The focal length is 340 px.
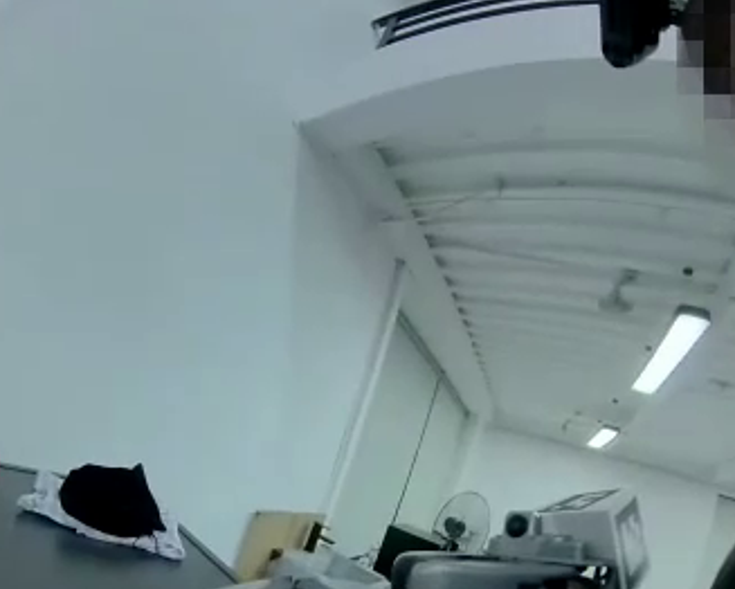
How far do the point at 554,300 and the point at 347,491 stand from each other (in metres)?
2.053

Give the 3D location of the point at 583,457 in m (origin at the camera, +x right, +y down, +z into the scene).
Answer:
(2.961, 1.906, 3.924)

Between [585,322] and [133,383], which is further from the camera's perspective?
[585,322]

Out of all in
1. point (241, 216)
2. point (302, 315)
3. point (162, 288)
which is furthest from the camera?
point (302, 315)

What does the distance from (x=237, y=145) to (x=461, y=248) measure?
164.1cm

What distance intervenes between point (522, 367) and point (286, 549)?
117.42 inches

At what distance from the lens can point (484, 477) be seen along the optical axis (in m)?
3.942

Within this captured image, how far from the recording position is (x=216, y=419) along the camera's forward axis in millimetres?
1105

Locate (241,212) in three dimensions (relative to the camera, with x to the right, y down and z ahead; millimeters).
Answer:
(-464, -332, 1282)

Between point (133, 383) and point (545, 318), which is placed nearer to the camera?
point (133, 383)

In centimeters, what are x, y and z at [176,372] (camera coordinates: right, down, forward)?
(-62.8, 23.0, 98.8)

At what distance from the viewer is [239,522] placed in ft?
3.713

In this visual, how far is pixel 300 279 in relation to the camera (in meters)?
1.548

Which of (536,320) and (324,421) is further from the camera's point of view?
(536,320)

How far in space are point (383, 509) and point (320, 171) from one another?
2.516 m

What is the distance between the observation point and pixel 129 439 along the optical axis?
2.651ft

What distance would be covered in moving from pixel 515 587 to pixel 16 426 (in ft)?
3.524

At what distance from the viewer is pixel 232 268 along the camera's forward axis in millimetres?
1229

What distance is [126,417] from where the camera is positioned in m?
0.816

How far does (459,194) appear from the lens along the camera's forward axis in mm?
2091

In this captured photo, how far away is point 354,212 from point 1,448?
1867mm

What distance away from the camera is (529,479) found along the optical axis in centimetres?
384.8

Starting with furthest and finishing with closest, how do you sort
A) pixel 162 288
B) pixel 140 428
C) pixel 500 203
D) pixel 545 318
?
pixel 545 318 → pixel 500 203 → pixel 162 288 → pixel 140 428
